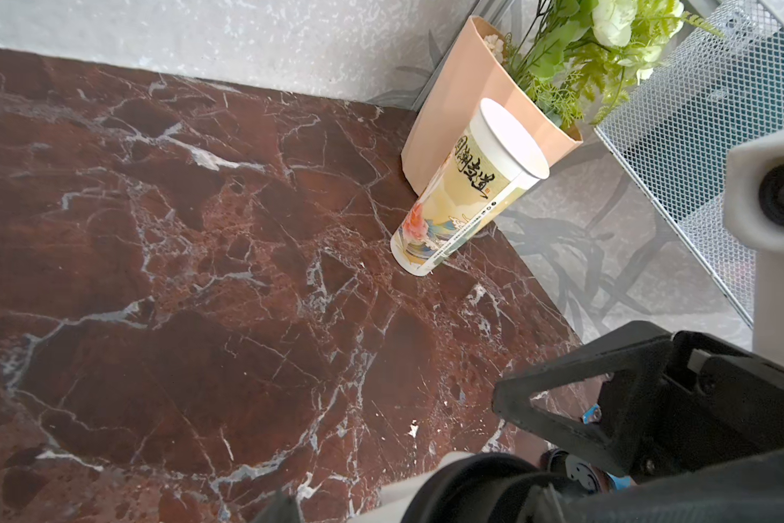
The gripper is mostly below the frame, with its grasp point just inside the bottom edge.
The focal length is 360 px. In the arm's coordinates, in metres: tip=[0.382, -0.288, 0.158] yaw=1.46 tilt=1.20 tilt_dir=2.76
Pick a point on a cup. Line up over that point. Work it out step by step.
Cup: pixel (496, 162)
Going straight down, the gripper lands at: (413, 512)
Error right in the image: about 0.102 m
Error up in the image: about 0.269 m
Image right, in the arm's axes = (cos(yaw), sin(yaw)) = (cos(1.46), sin(1.46)) = (0.111, 0.994)
Image up, in the arm's axes = (-sin(yaw), cos(yaw)) = (-0.994, 0.111)
Move = error right * image right + error up * image up = 0.102 * (0.111, 0.994) + 0.269 * (-0.994, 0.111) = (-0.256, 0.131) m
New position = tip + move = (0.382, -0.288) + (-0.256, 0.131) = (0.126, -0.157) m
Length of the move = sqrt((-0.256)^2 + 0.131^2) = 0.288 m
Lined up before the move (within 0.02 m)? 0.288 >= 0.02, so no
